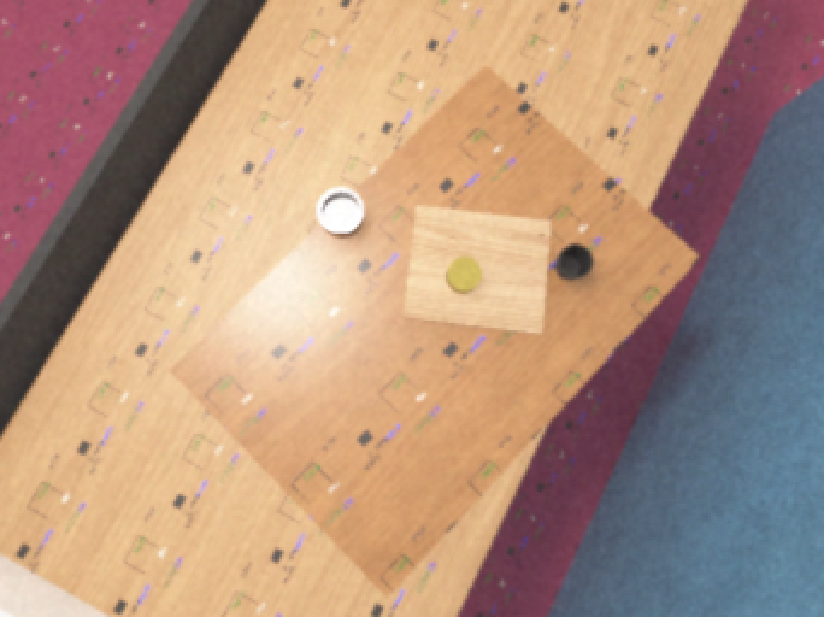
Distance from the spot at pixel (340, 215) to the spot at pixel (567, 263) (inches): 14
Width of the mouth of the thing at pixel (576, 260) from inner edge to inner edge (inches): 2
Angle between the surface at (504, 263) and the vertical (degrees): 90
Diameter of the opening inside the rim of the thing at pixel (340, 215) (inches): 2
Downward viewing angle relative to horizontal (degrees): 82
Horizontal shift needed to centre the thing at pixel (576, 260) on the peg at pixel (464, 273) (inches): 6
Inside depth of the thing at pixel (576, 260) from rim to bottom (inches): 2
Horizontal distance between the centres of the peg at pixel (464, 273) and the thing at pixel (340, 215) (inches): 8
